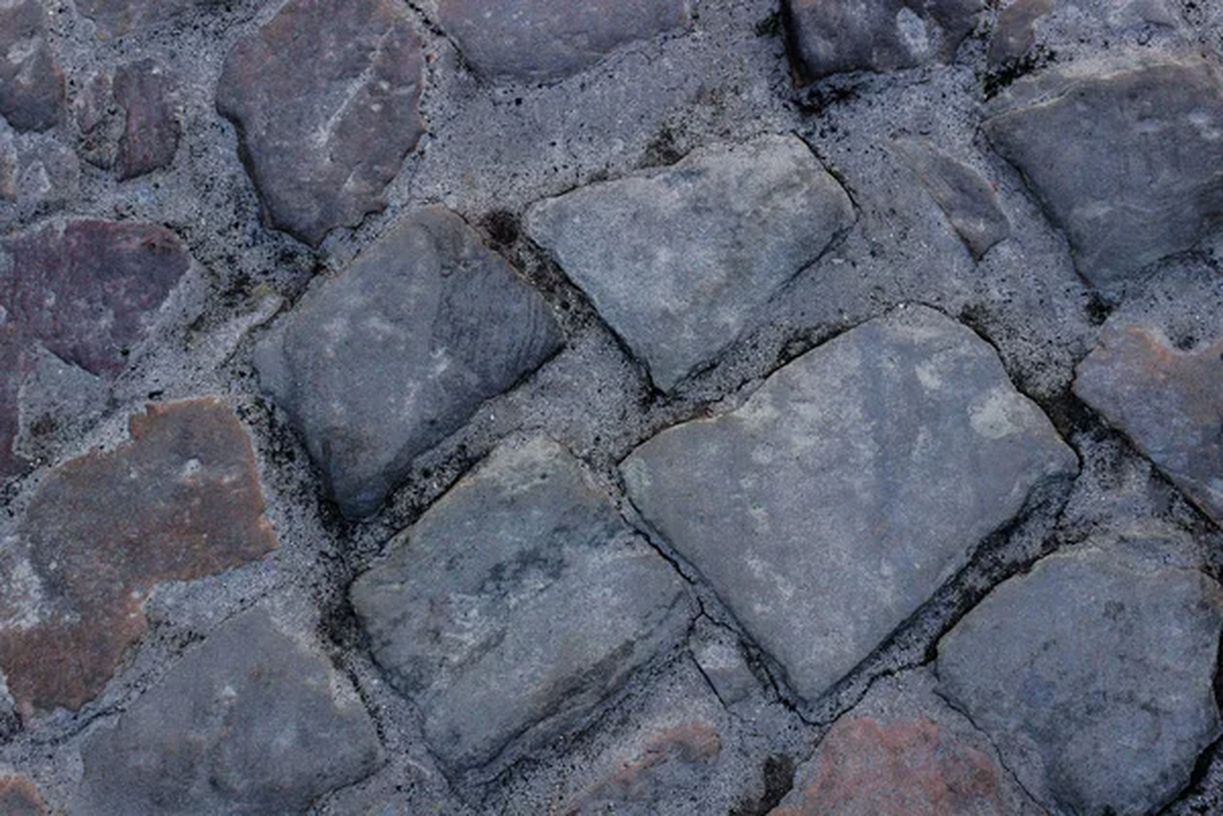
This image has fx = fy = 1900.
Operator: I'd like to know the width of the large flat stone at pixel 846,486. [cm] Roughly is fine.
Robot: The large flat stone at pixel 846,486: about 15 cm.
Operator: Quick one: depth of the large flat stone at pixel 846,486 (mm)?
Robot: That's 774 mm.
